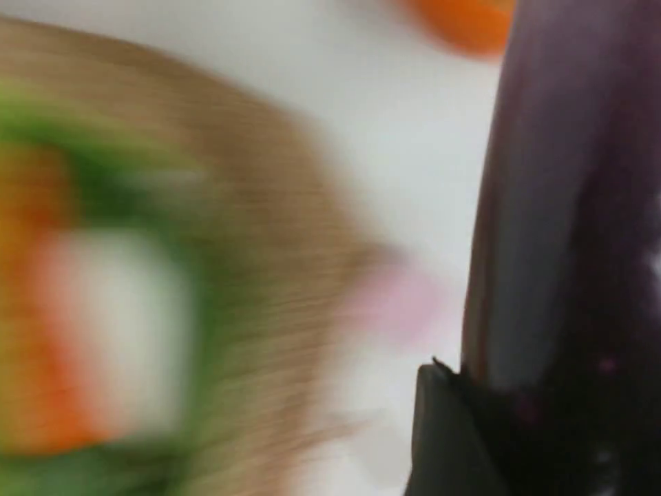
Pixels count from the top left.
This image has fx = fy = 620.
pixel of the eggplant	[606, 207]
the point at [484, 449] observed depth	8.6 cm
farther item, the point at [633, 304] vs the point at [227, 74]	the point at [227, 74]
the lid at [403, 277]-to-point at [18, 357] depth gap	lid not found
